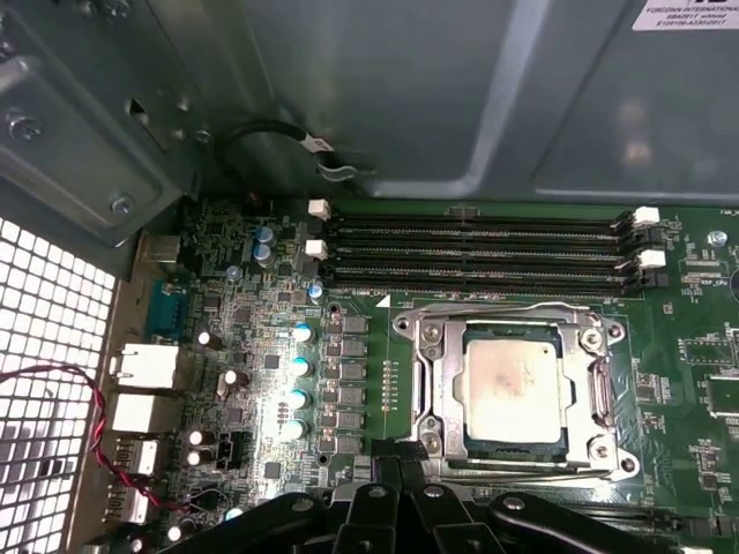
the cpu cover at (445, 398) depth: 192 millimeters
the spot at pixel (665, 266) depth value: 194 millimeters
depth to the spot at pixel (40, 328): 146 millimeters
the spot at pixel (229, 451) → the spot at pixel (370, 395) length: 64 millimeters
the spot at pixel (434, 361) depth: 199 millimeters
